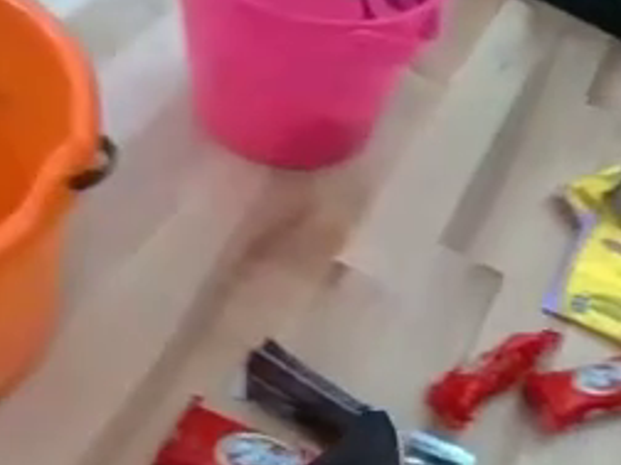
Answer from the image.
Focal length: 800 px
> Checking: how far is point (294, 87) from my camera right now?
Depth: 41.7 cm.
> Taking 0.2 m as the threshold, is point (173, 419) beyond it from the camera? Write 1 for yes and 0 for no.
1
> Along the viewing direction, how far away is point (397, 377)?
Depth: 39.6 cm.
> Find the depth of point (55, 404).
36.7 cm.
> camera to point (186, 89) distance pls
Point (186, 89) sits about 50.5 cm away.
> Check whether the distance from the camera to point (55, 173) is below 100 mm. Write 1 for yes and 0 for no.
0
